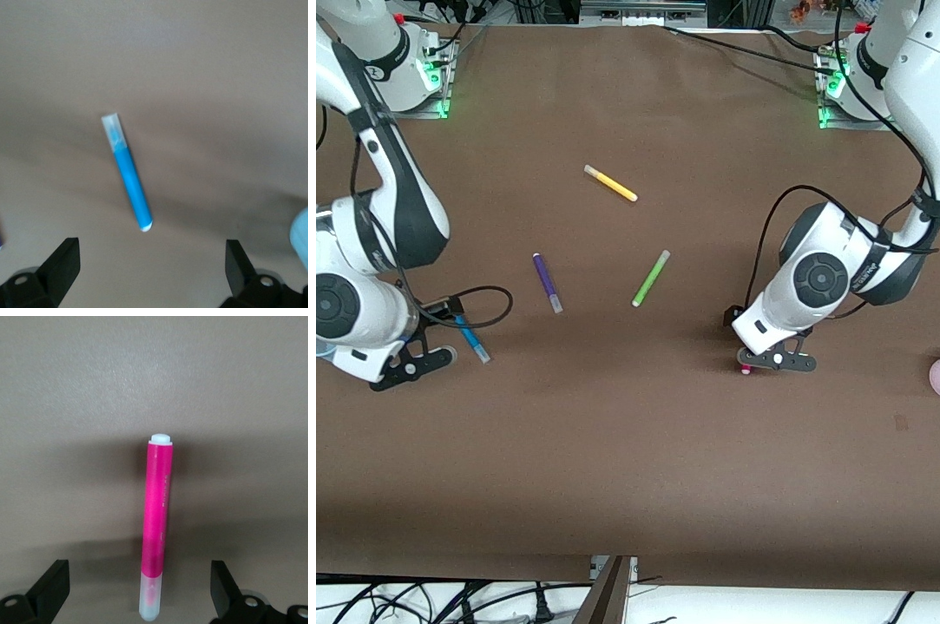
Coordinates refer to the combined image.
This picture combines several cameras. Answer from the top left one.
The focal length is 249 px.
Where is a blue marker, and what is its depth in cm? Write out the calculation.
Pixel: (128, 173)
Opposite edges: (108, 115), (148, 230)
Size in pixels = √((148 − 108)² + (230 − 115)²) = 122 px
True size ≈ 13.4 cm
Depth = focal length × true size / size in pixels = 249 × 13.4 / 122 = 27.3 cm
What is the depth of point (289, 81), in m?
0.228
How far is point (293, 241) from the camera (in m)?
0.287
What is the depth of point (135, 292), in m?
0.328
